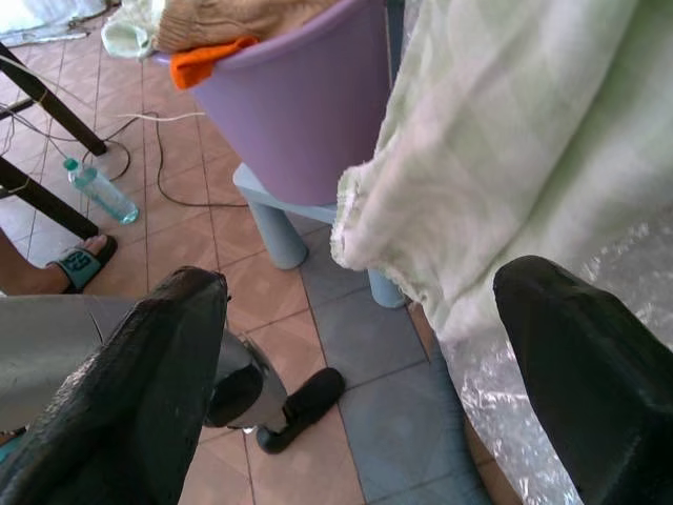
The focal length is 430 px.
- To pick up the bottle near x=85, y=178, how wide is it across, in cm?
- 6.6 centimeters.
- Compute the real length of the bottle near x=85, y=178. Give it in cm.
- 22.9 centimeters.
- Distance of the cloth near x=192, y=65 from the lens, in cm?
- 41.4 centimeters.
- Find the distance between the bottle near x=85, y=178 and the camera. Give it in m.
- 1.073 meters.
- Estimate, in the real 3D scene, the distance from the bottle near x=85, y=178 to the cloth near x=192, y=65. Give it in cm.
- 82.4 centimeters.
